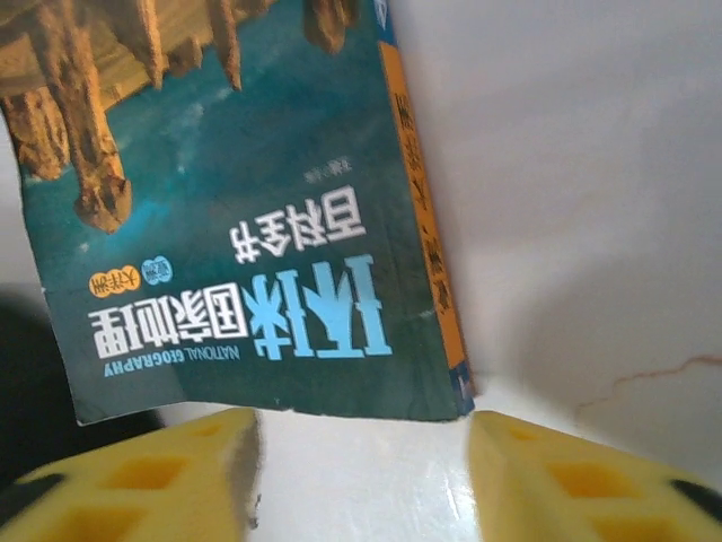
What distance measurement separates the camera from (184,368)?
0.542ft

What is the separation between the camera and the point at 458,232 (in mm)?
100

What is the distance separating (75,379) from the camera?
6.95 inches

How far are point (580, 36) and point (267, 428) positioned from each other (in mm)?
146

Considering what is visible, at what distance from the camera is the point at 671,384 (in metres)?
0.081

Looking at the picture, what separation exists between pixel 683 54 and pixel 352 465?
12.7 cm

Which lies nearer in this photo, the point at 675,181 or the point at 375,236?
the point at 675,181

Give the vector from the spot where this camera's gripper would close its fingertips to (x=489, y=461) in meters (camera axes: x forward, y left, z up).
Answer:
(-0.013, -0.023, -0.001)

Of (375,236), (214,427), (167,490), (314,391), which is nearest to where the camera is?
(167,490)

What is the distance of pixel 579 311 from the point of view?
8.8 cm

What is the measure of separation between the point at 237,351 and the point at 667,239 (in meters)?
0.120

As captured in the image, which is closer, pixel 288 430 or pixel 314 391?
pixel 314 391

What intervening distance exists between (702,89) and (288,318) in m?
0.104

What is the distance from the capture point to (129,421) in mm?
215

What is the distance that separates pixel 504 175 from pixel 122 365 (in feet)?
0.519

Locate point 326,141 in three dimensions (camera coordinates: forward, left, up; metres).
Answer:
(0.108, 0.008, 0.031)

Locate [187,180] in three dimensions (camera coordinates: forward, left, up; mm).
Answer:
(142, 54, 29)

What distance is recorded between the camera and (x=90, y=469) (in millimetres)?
66

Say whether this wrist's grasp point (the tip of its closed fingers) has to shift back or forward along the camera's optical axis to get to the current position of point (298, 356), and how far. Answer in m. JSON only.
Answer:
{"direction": "forward", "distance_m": 0.034}

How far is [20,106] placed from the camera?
170 millimetres

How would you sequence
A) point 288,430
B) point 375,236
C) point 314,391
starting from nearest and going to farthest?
point 375,236, point 314,391, point 288,430

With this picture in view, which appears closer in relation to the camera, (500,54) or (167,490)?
(167,490)

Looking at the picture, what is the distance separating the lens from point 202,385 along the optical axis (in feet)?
0.530

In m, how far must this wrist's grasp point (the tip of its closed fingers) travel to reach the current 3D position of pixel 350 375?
0.025

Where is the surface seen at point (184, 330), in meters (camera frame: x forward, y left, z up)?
(0.160, 0.063, -0.022)

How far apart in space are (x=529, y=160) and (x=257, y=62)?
0.074 metres

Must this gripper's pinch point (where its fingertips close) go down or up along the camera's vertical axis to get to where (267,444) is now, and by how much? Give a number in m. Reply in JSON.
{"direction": "down", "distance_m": 0.029}
